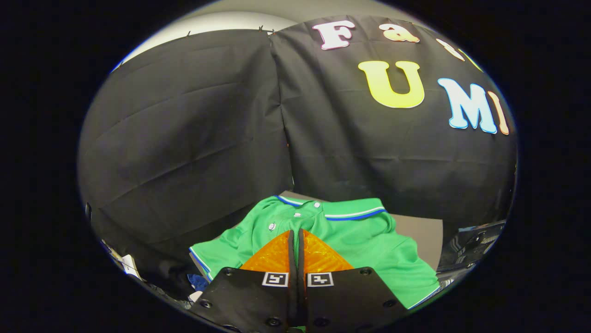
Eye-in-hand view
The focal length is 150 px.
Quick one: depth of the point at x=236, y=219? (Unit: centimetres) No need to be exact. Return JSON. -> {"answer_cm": 70}
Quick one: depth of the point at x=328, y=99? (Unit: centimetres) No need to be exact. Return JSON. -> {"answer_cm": 68}
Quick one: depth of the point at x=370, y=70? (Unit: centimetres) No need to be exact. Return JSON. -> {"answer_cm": 52}
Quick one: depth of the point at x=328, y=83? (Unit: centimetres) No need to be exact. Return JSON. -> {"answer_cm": 64}
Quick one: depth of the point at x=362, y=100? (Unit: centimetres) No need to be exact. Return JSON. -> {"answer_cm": 61}
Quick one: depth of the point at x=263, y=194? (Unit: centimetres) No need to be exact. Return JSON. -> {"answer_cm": 79}
